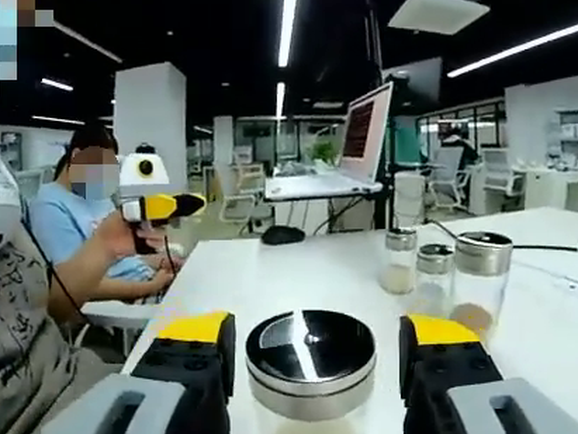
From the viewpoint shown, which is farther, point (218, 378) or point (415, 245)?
point (415, 245)

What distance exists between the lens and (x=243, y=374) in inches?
9.91

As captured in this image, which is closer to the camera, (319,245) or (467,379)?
(467,379)

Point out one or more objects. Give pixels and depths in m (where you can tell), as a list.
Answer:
- seasoning bottle [310, 403]: 0.088 m
- black cable [550, 249]
- heavy-looking metal lid [310, 351]

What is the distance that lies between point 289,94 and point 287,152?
1090mm

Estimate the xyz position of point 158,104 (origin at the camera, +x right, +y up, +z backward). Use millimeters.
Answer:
(-2157, 1740, -4217)

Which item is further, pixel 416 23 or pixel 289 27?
pixel 289 27

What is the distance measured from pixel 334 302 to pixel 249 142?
17.436ft

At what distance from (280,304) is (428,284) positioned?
0.196 metres

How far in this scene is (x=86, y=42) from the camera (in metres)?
2.909

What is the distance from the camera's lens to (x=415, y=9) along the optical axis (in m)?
2.338

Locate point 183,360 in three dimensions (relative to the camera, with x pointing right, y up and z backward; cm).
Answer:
(-2.9, -4.0, -7.1)

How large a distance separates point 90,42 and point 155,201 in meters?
4.393

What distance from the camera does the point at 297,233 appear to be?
2.243ft

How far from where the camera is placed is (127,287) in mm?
792

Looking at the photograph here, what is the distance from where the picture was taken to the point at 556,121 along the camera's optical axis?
315.8cm

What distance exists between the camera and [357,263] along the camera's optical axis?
0.531 metres

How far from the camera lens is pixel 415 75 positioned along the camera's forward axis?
1.710 meters
